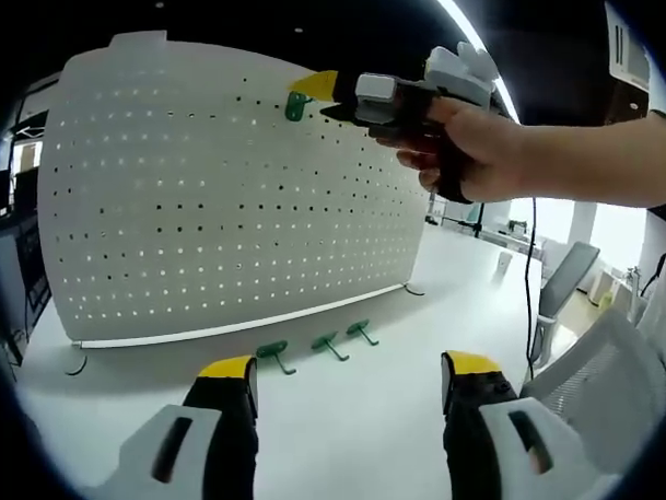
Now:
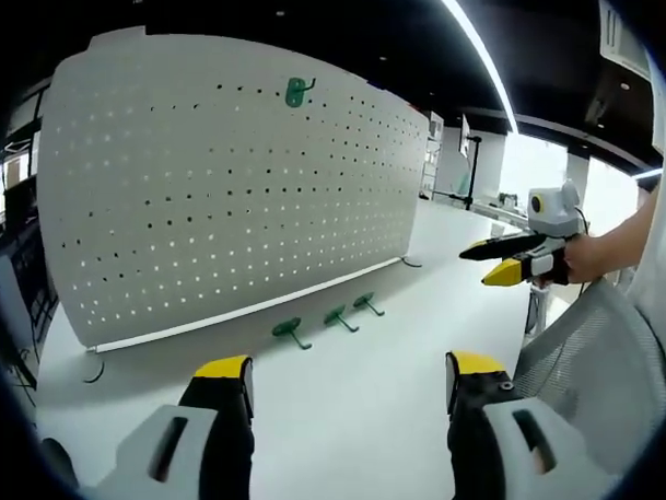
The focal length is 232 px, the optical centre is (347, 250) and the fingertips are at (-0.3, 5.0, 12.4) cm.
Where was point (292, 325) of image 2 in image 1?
[278, 348]
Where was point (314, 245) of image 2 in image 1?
[322, 265]
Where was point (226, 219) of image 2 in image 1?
[237, 232]
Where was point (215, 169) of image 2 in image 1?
[229, 181]
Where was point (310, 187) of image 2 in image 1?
[321, 207]
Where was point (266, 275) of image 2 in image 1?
[272, 291]
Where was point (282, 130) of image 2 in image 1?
[296, 147]
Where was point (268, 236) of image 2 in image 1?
[277, 253]
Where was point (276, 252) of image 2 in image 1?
[283, 269]
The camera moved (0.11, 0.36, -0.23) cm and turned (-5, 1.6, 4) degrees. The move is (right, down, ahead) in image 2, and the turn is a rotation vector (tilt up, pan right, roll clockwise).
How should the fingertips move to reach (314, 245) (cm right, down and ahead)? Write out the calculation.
Same point in image 1: (322, 265)
Lens distortion: small
With the camera's turn undone = (322, 265) rotated by (5, -1.6, -4) degrees = (316, 247)
Disparity in x = 316 - 314 = 2 px, too small to triangulate
Depth by eye ≈ 37.4 cm
Right of the camera = (x - centre x) · depth / focal length = (314 - 347) · 37.4 / 232 = -5.3 cm
Down from the camera = (y - centre y) · depth / focal length = (245 - 250) · 37.4 / 232 = -0.8 cm
Offset = (right, down, depth) - fingertips = (-5.3, -0.8, 37.4) - (-0.3, 5.0, 12.4) = (-5.0, -5.8, 25.0) cm
Would the fingertips close on that exact spot? no
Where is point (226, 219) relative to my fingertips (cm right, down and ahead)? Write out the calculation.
Same point in image 1: (237, 232)
Lens distortion: too large to triangulate
Depth by eye ≈ 25.6 cm
Right of the camera ≈ -14.8 cm
Down from the camera ≈ -3.8 cm
Offset = (right, down, depth) - fingertips = (-14.8, -3.8, 25.6) - (-0.3, 5.0, 12.4) = (-14.5, -8.8, 13.2) cm
Would the fingertips close on that exact spot? no
